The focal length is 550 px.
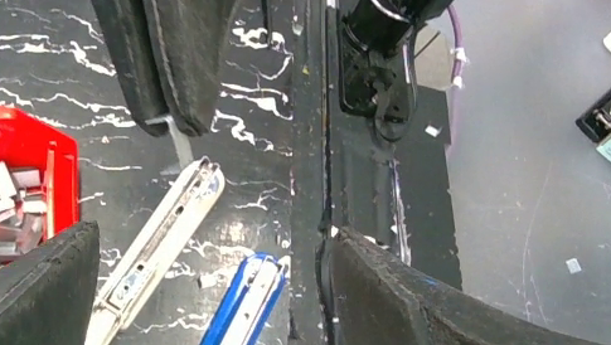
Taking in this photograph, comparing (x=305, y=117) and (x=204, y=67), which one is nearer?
(x=204, y=67)

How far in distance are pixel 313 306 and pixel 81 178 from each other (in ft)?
0.696

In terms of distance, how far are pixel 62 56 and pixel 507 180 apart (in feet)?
1.434

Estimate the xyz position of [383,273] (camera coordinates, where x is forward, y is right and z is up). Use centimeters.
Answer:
(10.8, 1.4, -1.9)

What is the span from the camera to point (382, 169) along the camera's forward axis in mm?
522

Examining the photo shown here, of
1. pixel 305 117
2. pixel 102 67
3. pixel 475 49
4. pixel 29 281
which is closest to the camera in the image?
pixel 29 281

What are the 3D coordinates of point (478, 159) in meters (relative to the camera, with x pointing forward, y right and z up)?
(0.566, 0.166, 0.013)

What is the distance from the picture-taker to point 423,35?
0.614 meters

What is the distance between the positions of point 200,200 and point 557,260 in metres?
0.341

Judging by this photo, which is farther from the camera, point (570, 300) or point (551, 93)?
point (551, 93)

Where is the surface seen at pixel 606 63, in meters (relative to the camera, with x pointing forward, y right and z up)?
(0.705, 0.353, 0.130)

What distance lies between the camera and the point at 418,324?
0.087 metres

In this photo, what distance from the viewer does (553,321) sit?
1.677 feet

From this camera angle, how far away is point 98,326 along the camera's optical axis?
0.352 metres

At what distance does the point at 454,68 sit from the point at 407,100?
0.083m

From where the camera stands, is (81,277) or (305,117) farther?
(305,117)

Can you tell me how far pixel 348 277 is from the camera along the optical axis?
0.427 feet

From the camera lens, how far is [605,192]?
0.606m

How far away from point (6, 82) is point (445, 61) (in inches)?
17.26

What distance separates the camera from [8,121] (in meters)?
0.336

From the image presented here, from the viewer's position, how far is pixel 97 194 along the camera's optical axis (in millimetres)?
411

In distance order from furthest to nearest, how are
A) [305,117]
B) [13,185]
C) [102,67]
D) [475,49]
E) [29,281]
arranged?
[475,49] → [305,117] → [102,67] → [13,185] → [29,281]

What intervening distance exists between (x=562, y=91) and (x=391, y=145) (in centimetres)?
24.6
